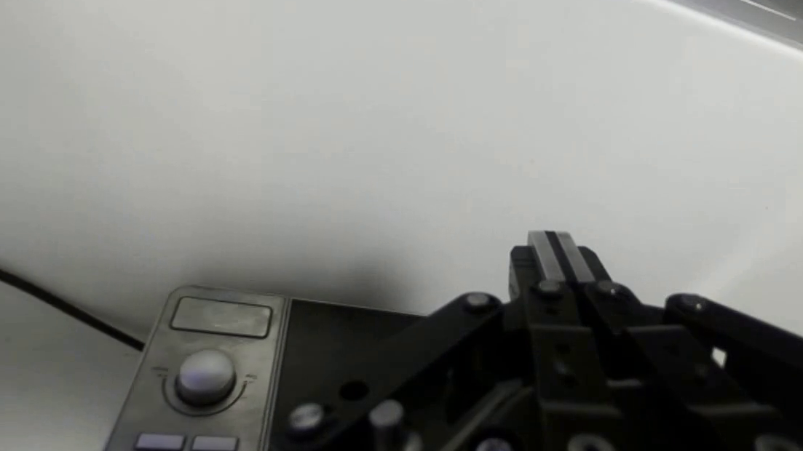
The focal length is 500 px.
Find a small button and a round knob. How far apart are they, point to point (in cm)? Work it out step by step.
Small button: pixel (208, 444), depth ≈ 27.5 cm
Round knob: pixel (205, 382), depth ≈ 28.9 cm
Gap in the image plane ≈ 3.0 cm
Depth gap = 28.9 − 27.5 = 1.4 cm
Straight-line distance = √(gap in the image plane² + depth gap²) = √(3.0² + 1.4²) = 3.3 cm
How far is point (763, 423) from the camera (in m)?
0.076
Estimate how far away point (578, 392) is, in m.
0.084
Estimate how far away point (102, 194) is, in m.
0.308
